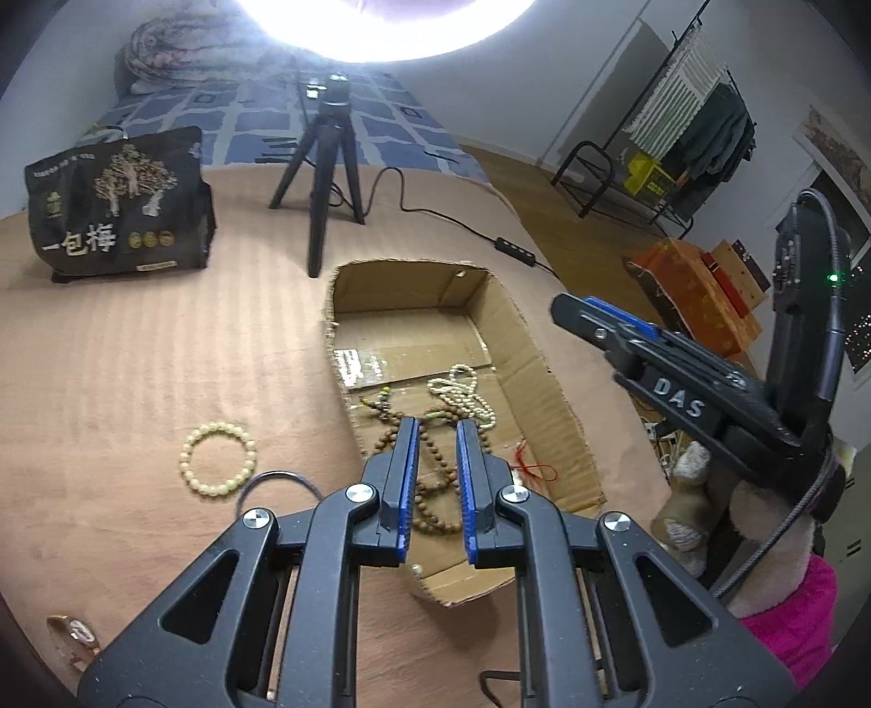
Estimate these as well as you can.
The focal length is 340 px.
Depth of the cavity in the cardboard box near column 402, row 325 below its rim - 2.2 in
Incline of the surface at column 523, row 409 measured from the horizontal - 79 deg
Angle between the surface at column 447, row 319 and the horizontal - 1 deg
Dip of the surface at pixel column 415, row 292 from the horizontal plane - 80 deg
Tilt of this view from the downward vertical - 40 deg
